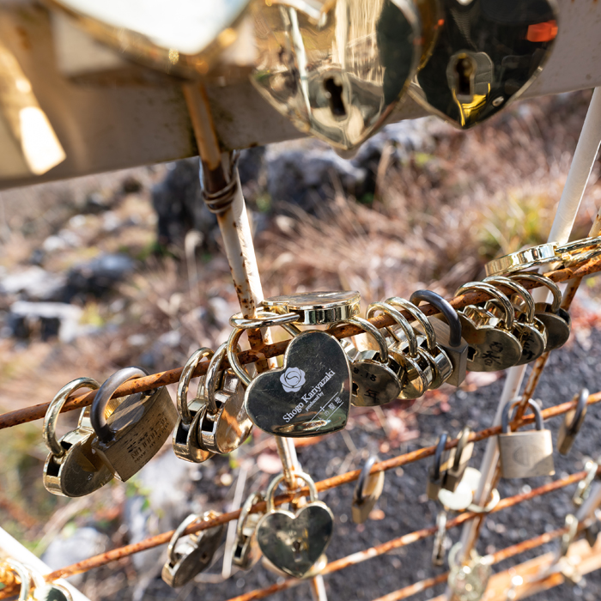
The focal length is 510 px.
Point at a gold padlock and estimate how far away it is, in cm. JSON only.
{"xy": [130, 425], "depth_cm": 27.8}
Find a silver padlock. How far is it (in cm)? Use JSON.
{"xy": [446, 333], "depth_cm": 30.2}
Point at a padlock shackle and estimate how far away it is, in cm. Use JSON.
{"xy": [106, 397], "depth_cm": 26.1}
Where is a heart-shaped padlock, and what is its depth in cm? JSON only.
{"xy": [298, 384], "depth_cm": 25.6}
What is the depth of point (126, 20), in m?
0.165
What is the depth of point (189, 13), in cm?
16.8
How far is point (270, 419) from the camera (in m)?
0.251
